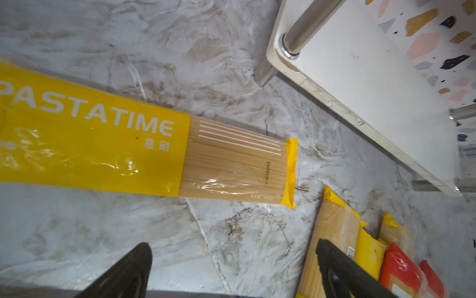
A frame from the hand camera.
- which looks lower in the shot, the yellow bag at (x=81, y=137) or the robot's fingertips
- The robot's fingertips are lower in the shot.
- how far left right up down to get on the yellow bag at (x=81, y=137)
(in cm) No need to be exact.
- Needs 12 cm to the left and 4 cm up to point at the yellow bag at (x=81, y=137).
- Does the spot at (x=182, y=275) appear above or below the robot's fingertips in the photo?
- The spot at (x=182, y=275) appears below the robot's fingertips in the photo.
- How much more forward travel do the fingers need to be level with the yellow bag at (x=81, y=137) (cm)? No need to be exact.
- It's 7 cm.
